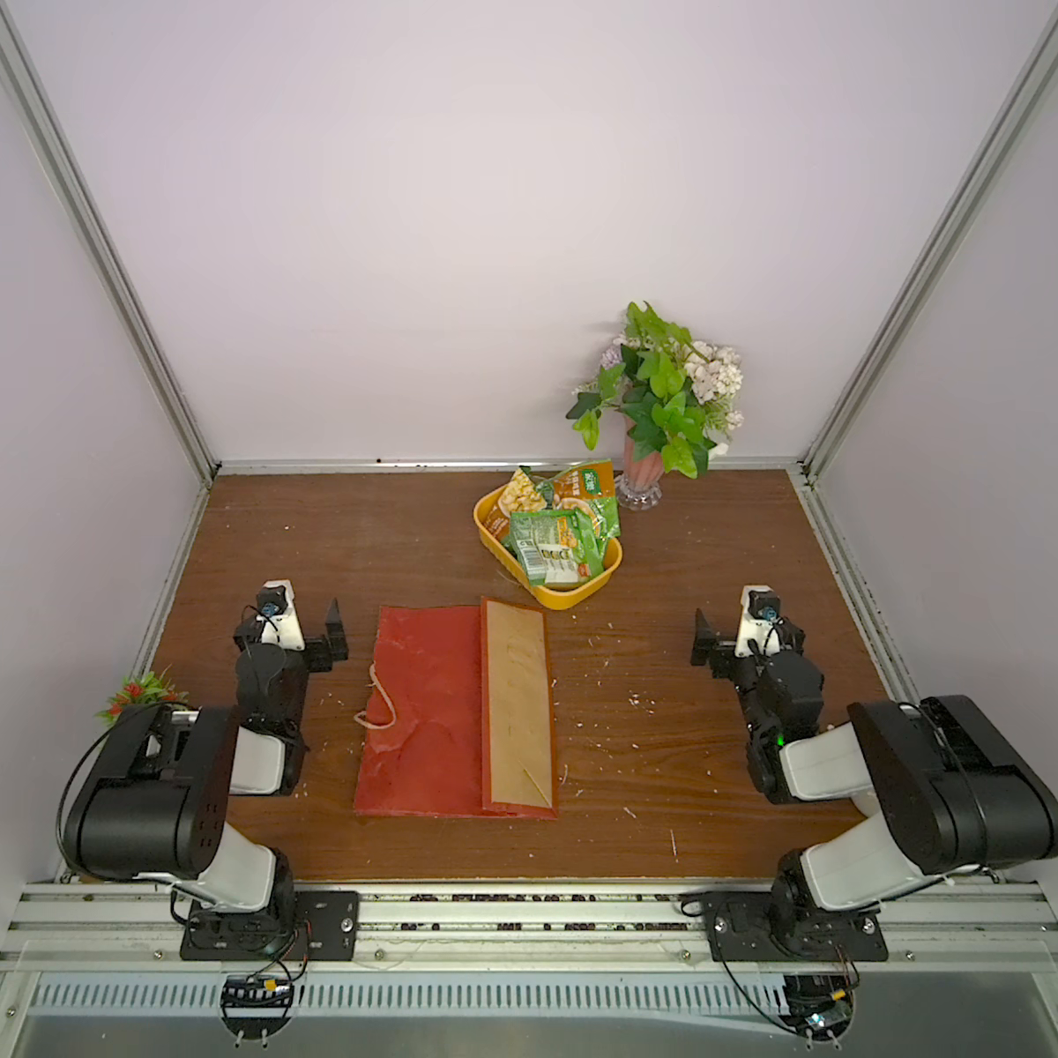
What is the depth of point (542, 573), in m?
0.985
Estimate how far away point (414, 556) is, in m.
1.110
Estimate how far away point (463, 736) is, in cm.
88.5
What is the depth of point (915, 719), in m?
0.542
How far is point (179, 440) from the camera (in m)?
1.180
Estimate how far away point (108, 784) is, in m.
0.481
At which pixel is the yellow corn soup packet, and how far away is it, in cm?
(522, 493), 108.0 cm
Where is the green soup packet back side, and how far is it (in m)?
(555, 548), 1.030 m
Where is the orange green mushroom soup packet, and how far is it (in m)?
(590, 488), 1.053 m
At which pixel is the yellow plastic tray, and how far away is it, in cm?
(556, 599), 99.6 cm
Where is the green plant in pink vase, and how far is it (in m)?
(673, 391), 0.903 m
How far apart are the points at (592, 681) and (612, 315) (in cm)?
57.0
